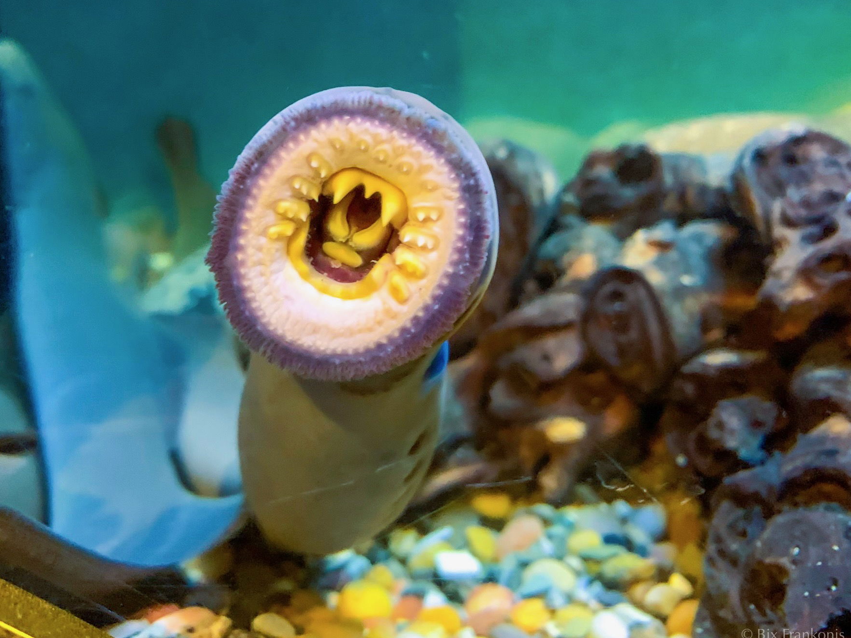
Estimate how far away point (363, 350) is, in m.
0.132
